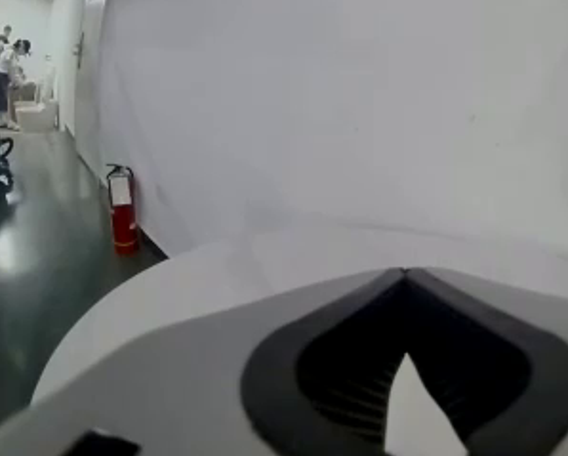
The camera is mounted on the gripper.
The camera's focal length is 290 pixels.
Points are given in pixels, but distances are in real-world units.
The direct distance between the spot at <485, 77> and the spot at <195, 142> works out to ninety centimetres.
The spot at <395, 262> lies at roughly forty-two centimetres from the camera.
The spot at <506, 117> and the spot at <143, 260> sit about one hundred sixty-two centimetres from each other.
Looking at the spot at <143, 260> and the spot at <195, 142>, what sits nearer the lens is the spot at <195, 142>.
